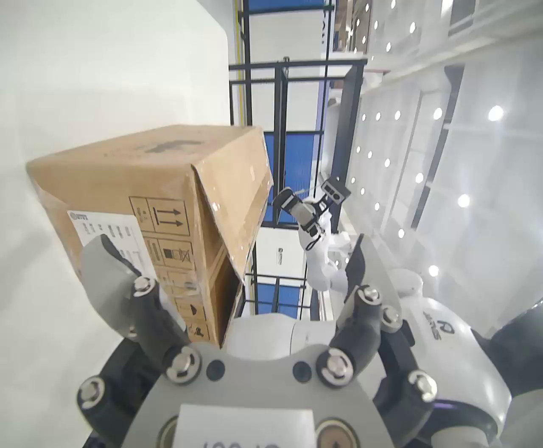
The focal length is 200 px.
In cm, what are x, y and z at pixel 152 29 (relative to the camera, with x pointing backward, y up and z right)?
(-28.5, 30.2, -16.3)

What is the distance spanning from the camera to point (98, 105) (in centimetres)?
22.2

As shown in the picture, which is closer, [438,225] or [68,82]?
[68,82]

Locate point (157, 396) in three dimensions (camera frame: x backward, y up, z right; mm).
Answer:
(-51, -45, -27)

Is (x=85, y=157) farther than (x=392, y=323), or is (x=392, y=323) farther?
(x=85, y=157)

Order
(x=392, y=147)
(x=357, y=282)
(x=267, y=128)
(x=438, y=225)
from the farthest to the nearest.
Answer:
(x=392, y=147) → (x=438, y=225) → (x=267, y=128) → (x=357, y=282)

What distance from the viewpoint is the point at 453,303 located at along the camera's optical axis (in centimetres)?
374.6

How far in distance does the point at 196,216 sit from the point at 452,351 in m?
0.521

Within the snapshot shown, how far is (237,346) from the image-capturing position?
55.5 centimetres

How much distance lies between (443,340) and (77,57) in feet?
2.316

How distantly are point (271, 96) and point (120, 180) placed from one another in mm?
3182

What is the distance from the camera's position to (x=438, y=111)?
13.025 feet

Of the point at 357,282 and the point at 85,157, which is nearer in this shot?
the point at 357,282

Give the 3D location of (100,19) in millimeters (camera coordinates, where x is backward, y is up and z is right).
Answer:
(-203, 238, -182)

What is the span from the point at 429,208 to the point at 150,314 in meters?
5.753

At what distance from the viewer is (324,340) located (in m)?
0.497

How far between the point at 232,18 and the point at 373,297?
3.378m

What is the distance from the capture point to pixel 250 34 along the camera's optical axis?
2627mm

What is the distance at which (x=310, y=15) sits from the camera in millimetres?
2397

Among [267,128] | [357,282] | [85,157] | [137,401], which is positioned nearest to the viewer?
[137,401]

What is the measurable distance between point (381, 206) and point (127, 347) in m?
6.676

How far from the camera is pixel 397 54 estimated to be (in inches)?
164.12

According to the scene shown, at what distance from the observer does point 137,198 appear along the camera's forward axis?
0.516 feet
